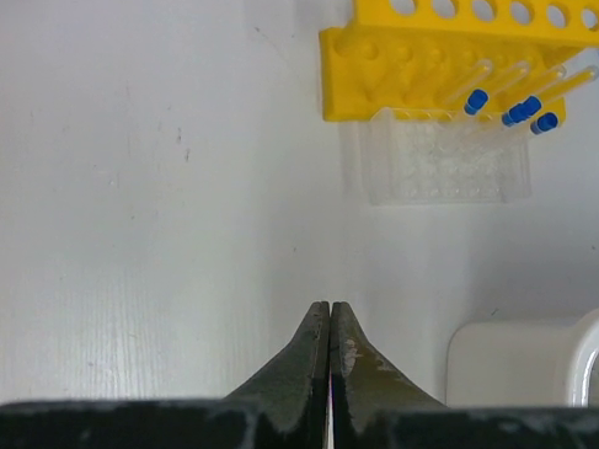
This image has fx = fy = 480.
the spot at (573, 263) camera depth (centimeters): 43.9
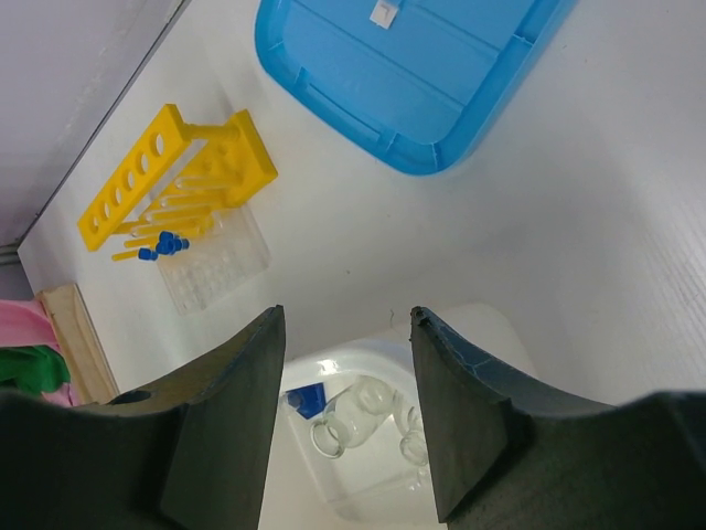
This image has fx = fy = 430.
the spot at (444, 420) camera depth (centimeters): 9.8
